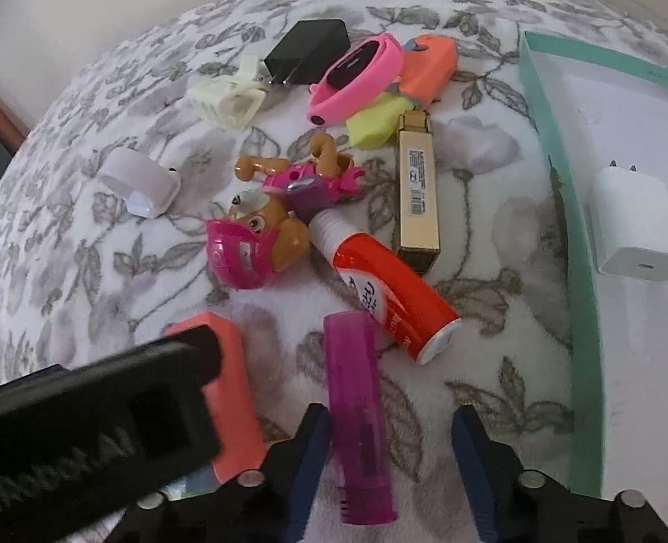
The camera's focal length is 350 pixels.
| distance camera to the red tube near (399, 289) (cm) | 11.6 |
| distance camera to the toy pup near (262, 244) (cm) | 13.2 |
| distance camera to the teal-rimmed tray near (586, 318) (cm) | 9.7 |
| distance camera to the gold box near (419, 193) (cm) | 13.6 |
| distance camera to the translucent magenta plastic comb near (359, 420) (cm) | 11.1 |
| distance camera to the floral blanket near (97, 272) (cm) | 19.9 |
